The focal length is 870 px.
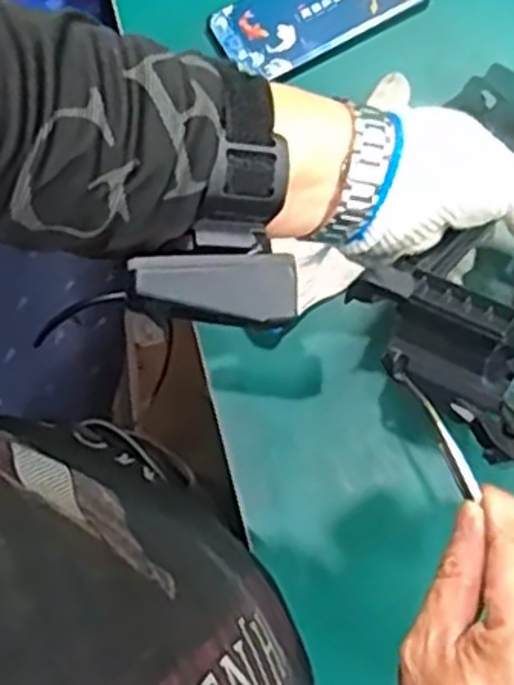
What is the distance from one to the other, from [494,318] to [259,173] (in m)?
0.116

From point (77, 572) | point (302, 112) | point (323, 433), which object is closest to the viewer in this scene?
point (77, 572)

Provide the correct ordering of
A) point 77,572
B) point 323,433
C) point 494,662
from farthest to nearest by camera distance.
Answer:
point 323,433 → point 494,662 → point 77,572

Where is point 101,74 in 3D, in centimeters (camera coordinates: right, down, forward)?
(-5.8, -10.1, 32.3)

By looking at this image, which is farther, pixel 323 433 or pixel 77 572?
pixel 323 433

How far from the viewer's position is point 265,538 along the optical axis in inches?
22.78

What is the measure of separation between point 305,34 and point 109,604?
0.507 m

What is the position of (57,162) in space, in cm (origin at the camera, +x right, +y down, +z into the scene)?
(-7.2, -6.5, 31.7)

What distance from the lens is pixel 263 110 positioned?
1.172 feet

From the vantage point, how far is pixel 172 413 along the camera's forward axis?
1.345 metres

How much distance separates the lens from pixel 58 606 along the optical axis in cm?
22.6

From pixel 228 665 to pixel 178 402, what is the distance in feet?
3.457

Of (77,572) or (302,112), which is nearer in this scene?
(77,572)

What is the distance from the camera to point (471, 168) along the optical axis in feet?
1.310

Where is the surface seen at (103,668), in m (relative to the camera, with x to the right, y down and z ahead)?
(-0.037, 0.080, 0.233)

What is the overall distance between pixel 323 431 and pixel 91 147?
1.053 feet

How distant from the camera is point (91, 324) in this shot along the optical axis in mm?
816

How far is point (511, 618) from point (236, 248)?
179mm

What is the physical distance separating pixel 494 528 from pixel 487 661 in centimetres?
5.1

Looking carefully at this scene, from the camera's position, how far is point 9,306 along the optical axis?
2.694 ft

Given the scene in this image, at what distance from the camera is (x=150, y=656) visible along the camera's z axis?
0.253 metres

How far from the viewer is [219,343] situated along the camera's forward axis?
61.5 centimetres
